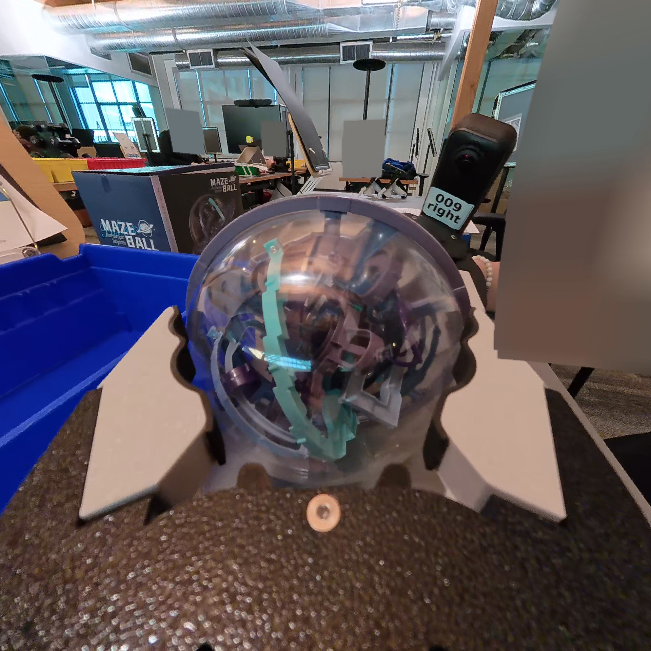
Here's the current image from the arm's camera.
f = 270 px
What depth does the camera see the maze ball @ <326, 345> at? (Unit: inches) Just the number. 4.7
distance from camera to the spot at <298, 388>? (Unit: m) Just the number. 0.121
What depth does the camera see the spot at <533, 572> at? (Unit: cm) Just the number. 4.4
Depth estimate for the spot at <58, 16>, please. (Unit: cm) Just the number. 475.3
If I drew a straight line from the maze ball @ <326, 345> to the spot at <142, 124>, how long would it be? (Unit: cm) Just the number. 396.0
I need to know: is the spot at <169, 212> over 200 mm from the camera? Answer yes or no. Yes
